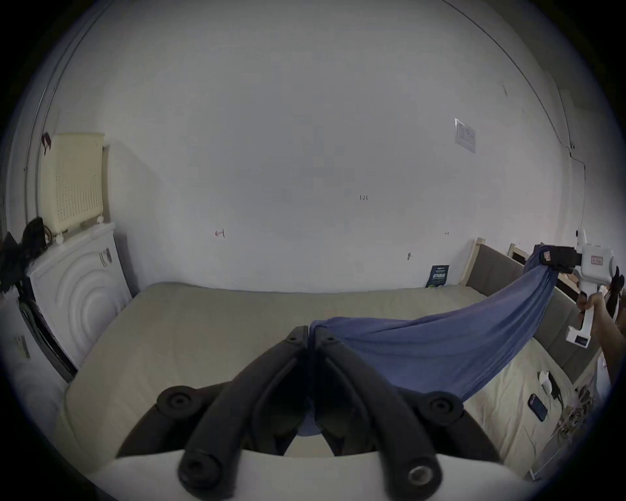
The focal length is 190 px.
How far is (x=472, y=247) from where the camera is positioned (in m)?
0.988

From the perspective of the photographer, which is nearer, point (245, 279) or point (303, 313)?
point (303, 313)

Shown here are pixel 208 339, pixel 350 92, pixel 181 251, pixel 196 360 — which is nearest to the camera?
pixel 196 360

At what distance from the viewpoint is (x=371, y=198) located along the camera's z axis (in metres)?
0.803

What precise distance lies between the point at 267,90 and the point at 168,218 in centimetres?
73.2

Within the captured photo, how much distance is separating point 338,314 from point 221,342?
47.0cm

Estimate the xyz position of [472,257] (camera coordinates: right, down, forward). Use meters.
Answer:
(1.117, 0.043, 0.986)

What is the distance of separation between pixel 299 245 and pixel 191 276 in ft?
1.937

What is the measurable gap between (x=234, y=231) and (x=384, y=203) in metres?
0.707

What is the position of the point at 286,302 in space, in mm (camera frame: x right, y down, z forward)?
(-120, 227, 794)

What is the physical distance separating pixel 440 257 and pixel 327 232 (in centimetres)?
76.7

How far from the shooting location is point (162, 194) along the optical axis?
0.659 metres

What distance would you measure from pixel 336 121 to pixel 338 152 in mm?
141

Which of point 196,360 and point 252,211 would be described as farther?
point 252,211

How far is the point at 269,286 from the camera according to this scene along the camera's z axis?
0.894 metres

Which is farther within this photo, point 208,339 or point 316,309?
point 316,309

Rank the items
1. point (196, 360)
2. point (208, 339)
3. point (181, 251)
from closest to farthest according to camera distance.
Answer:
point (196, 360) < point (208, 339) < point (181, 251)

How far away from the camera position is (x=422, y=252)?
95.5 cm

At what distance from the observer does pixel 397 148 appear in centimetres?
72.7

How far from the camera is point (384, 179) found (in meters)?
0.776

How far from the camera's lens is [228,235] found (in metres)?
0.781

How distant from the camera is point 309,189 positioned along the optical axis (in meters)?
0.755

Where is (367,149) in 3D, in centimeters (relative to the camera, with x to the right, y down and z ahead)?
(24.1, -44.9, 71.9)
